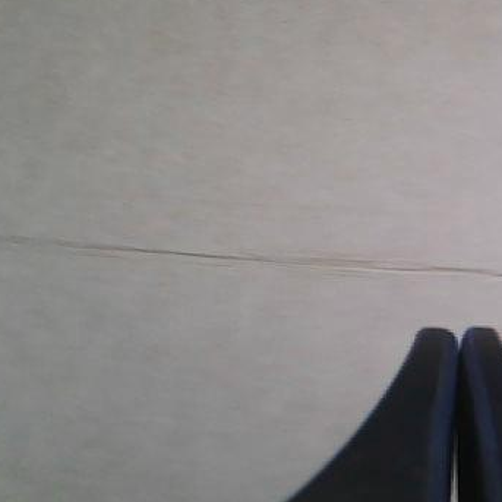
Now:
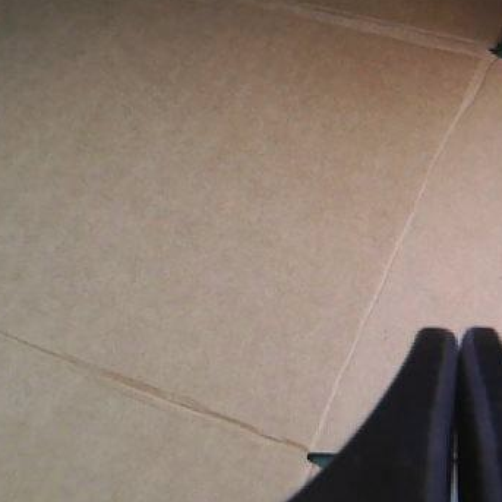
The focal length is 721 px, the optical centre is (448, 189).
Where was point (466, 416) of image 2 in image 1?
on the gripper
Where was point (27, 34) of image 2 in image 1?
out of view
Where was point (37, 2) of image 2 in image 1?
out of view
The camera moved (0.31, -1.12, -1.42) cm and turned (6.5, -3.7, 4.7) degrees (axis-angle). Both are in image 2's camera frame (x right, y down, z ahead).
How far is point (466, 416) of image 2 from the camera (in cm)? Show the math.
In image 1: it moves with the camera, so can't triangulate
Depth by eye ≈ 9.5 cm
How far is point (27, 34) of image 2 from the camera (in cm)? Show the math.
In image 1: out of view, so can't triangulate
Depth by eye ≈ 34.6 cm
